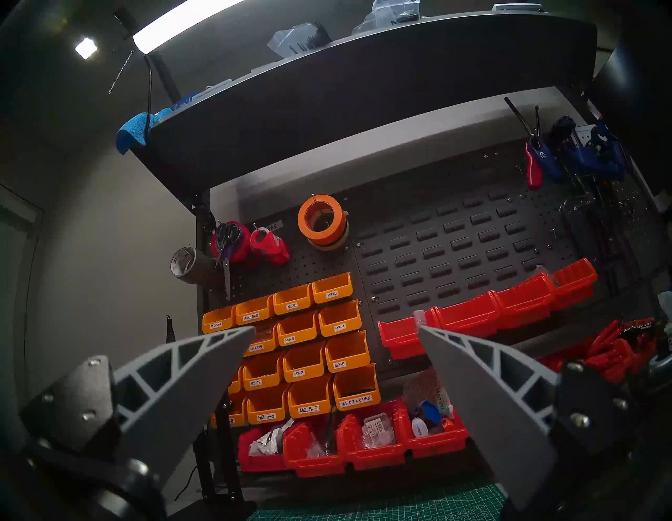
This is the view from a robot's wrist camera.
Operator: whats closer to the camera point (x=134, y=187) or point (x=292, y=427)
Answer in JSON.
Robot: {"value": "point (x=292, y=427)"}
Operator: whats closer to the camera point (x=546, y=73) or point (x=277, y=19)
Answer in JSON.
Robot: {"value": "point (x=546, y=73)"}
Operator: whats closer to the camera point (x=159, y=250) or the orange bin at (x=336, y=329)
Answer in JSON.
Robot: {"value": "orange bin at (x=336, y=329)"}
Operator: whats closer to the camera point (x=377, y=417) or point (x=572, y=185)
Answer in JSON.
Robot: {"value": "point (x=377, y=417)"}
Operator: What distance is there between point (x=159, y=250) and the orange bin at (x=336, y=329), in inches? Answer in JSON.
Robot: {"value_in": 34.4}
